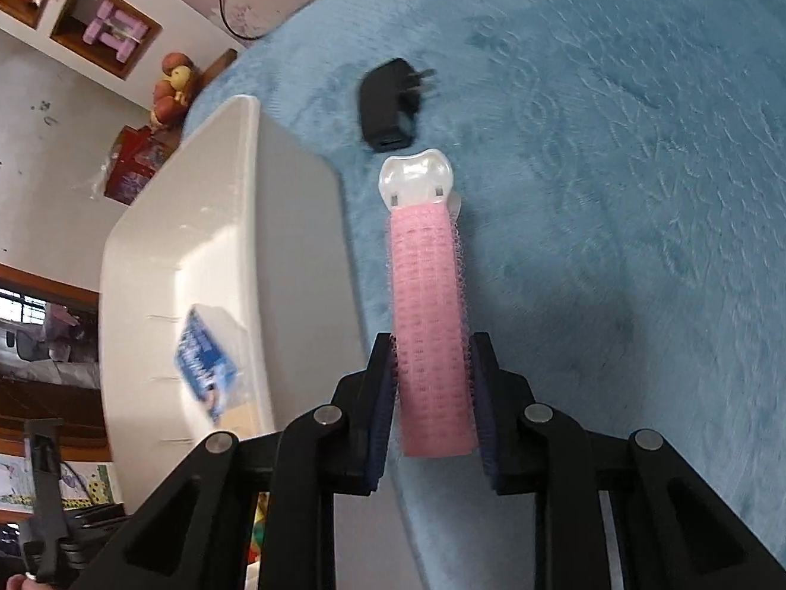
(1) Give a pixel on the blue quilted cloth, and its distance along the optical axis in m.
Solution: (665,126), 0.155 metres
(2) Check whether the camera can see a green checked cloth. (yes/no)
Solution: no
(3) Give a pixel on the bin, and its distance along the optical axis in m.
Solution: (202,245), 0.293 metres
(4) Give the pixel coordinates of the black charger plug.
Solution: (389,105)
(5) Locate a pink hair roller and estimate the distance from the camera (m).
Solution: (428,305), 0.120 metres
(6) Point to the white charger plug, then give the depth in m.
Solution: I don't see any white charger plug in this image.
